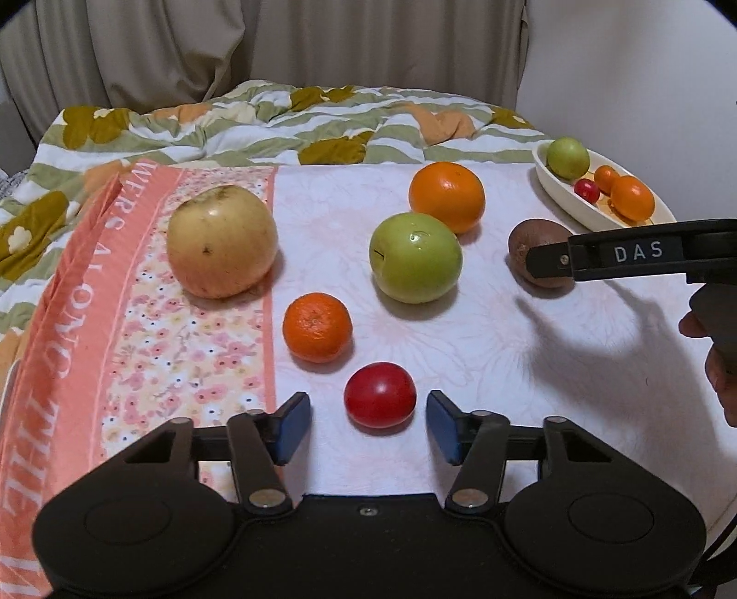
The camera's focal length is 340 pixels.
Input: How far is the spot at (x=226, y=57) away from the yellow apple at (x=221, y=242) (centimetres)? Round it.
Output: 116
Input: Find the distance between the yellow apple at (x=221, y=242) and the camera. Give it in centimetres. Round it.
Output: 17
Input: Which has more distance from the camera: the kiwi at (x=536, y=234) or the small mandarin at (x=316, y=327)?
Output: kiwi
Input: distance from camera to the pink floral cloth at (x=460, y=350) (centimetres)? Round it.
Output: 19
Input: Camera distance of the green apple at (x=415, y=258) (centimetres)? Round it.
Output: 18
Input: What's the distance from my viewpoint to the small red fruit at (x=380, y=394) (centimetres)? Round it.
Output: 15
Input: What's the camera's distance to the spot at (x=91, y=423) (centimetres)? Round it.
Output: 15
